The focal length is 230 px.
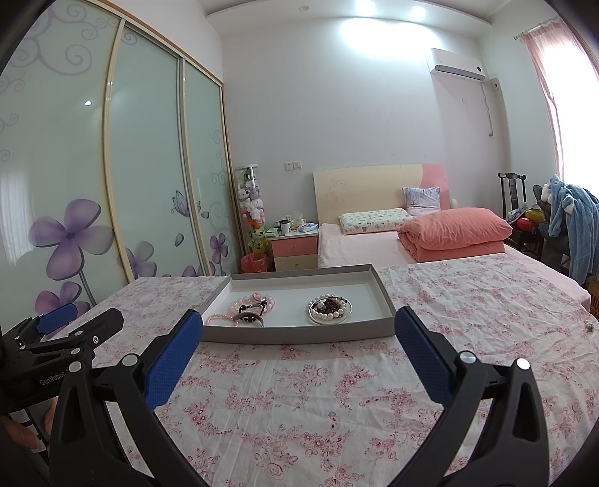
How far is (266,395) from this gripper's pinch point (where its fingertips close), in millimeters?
176

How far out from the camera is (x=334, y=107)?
2133 mm

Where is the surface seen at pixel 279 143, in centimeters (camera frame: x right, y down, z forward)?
(-21.0, -106.2, 229.6)

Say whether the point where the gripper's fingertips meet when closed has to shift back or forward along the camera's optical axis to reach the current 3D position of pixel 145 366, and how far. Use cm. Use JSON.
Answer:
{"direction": "back", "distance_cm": 6.9}

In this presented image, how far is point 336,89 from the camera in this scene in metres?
2.070

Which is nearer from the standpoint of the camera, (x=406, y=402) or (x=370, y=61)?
(x=406, y=402)

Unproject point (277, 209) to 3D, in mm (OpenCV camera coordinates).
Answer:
(-237, -368, 2480)

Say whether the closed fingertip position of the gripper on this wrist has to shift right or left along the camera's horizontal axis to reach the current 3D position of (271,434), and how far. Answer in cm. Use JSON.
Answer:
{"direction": "left", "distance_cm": 2.9}

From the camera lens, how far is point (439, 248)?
112.4cm

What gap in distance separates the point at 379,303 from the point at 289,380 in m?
0.214

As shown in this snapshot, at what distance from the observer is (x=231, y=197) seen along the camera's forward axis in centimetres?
241.1

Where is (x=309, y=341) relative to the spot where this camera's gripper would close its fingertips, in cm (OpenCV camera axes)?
(1.3, 10.4, 18.0)

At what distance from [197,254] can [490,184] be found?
3.356m

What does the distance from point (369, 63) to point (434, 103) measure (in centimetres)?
88.1

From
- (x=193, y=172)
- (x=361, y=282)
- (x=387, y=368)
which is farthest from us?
(x=193, y=172)

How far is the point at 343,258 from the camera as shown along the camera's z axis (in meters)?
1.469

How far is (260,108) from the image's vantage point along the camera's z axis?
2.203 metres

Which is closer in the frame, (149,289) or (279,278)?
(279,278)

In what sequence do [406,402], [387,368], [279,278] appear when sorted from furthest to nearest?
1. [279,278]
2. [387,368]
3. [406,402]

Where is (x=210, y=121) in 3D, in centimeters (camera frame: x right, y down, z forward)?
(-87.5, -120.2, 194.8)

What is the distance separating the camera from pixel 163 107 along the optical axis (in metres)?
1.230

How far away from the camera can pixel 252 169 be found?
2.228m

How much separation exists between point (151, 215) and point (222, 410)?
1330 mm

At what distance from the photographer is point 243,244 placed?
2605mm

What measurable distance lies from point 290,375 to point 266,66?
9.336 feet

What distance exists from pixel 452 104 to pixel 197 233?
3071 millimetres

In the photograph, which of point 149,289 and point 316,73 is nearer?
point 149,289
